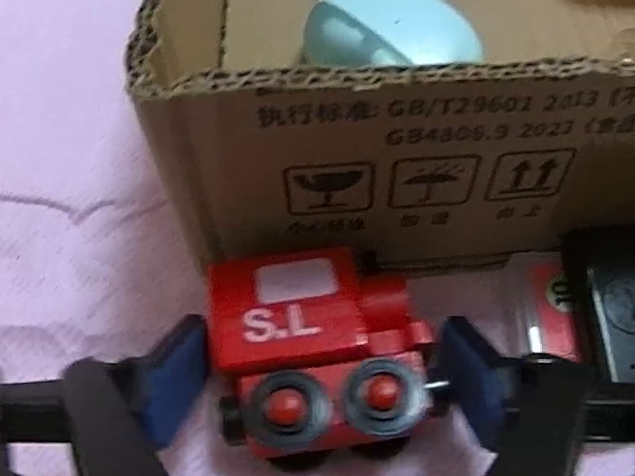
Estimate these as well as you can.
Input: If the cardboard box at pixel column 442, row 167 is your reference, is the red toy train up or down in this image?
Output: down
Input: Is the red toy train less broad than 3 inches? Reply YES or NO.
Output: YES
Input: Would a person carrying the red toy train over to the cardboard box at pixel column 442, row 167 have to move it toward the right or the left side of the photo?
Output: right
